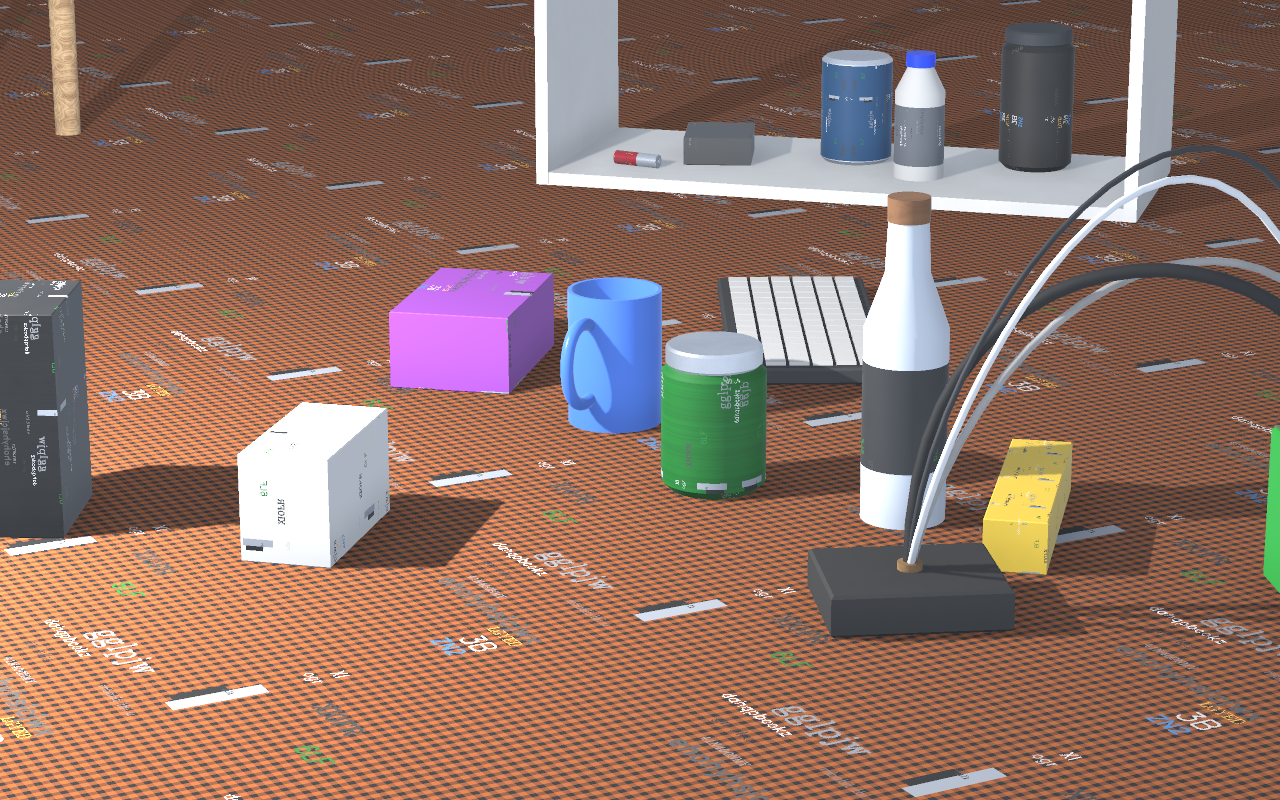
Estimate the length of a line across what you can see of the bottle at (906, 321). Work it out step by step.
Real size ≈ 23.6 cm
Edges: (901, 529), (910, 192)
Size in the image = √((910 - 901)² + (529 - 192)²) = 337 px
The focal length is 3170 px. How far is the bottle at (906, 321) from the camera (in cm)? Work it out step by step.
Depth = focal length · real size / size in the image = 3170 · 23.6 / 337 = 222.0 cm
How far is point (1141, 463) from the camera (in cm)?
235.2
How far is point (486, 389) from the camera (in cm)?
253.3
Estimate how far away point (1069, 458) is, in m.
2.259
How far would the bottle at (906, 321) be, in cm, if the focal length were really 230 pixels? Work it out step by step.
Depth = focal length · real size / size in the image = 230 · 23.6 / 337 = 16.1 cm
